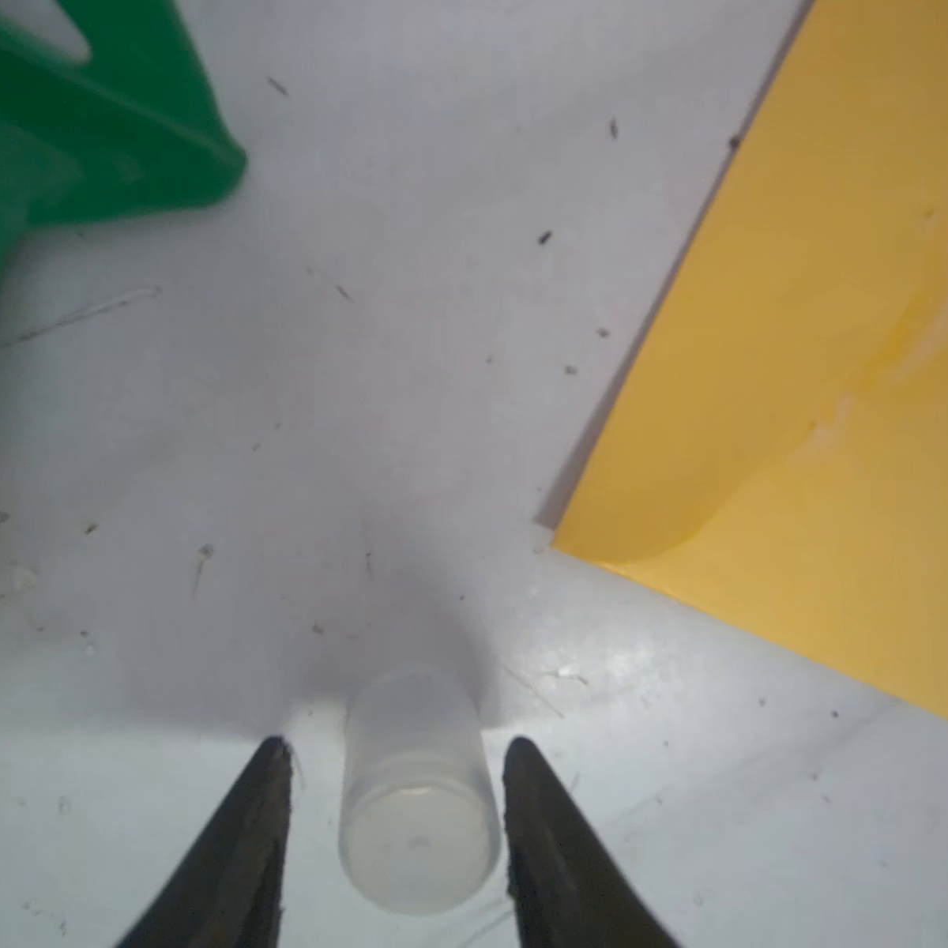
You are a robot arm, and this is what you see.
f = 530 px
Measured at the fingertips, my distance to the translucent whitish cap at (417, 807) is 16 mm.
